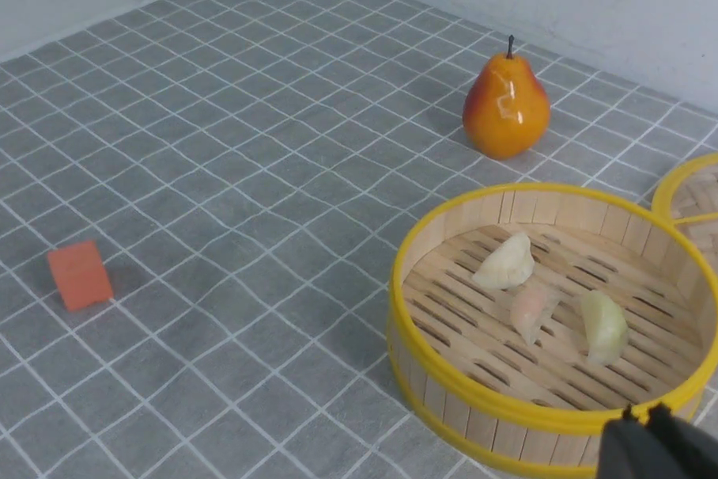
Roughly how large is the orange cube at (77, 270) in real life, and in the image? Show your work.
Real size ≈ 4.8 cm
Endpoints: (70, 246), (89, 305)
Size in the image = sqrt((89 - 70)^2 + (305 - 246)^2) = 62 px
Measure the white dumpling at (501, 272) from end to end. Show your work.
Real size ≈ 4.8 cm
Endpoints: (485, 287), (530, 247)
Size in the image = sqrt((530 - 485)^2 + (287 - 247)^2) = 60 px
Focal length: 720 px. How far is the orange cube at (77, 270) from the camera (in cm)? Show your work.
Distance from the camera = focal length * real size / size in the image = 720 * 4.8 / 62 = 55.7 cm
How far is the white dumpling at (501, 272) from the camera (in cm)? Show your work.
Distance from the camera = focal length * real size / size in the image = 720 * 4.8 / 60 = 57.6 cm
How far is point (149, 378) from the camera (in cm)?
52.4
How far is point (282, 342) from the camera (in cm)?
54.2
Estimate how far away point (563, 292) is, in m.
0.544
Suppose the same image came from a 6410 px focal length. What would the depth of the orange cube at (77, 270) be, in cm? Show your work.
Distance from the camera = focal length * real size / size in the image = 6410 * 4.8 / 62 = 496.3 cm
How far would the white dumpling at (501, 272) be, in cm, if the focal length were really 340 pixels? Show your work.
Distance from the camera = focal length * real size / size in the image = 340 * 4.8 / 60 = 27.2 cm
